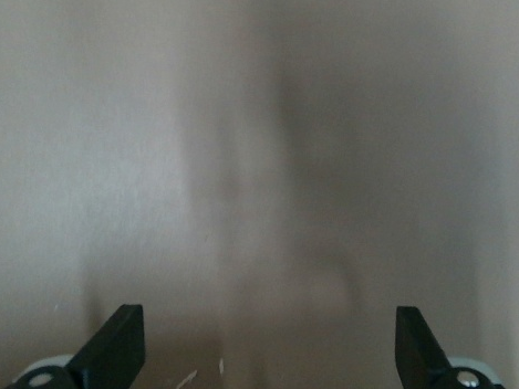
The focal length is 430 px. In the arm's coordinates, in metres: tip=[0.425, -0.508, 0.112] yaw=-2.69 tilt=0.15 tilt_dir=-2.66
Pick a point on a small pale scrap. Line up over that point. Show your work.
Small pale scrap: pixel (191, 376)
Going straight down, the gripper lands at: (254, 234)
Gap right in the picture ≈ -0.044 m
Gap up in the picture ≈ -0.093 m
Picture right, in the arm's axes = (cos(yaw), sin(yaw)) = (cos(-2.69), sin(-2.69)) = (-0.900, -0.436)
Picture up, in the arm's axes = (-sin(yaw), cos(yaw)) = (0.436, -0.900)
Move = gap right * picture right + gap up * picture up = -0.044 * (-0.900, -0.436) + (-0.093) * (0.436, -0.900) = (-0.001, 0.103) m
Goal = tip + move = (0.425, -0.508) + (-0.001, 0.103) = (0.424, -0.405) m
Distance to move = sqrt((-0.001)^2 + 0.103^2) = 0.103 m
Lined up before moving (within 0.02 m)? 0.103 >= 0.02, so no
